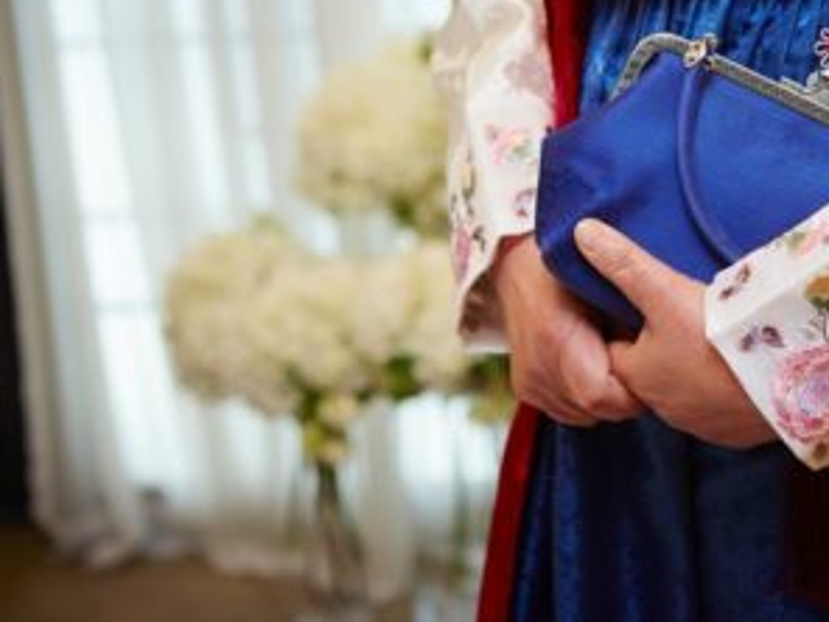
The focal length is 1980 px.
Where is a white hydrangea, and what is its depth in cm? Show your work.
Position in the image: (376, 138)
Edges: (376, 208), (382, 49)
Size in pixels = sqrt((382 - 376)**2 + (208 - 49)**2) = 159 px
Actual size ~ 16.1 cm
Depth = focal length * actual size / size in pixels = 1980 * 16.1 / 159 = 200.5 cm
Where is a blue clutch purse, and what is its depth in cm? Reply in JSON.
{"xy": [698, 163], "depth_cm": 116.9}
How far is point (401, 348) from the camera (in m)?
1.981
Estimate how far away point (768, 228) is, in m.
1.165
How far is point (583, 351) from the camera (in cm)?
120.9
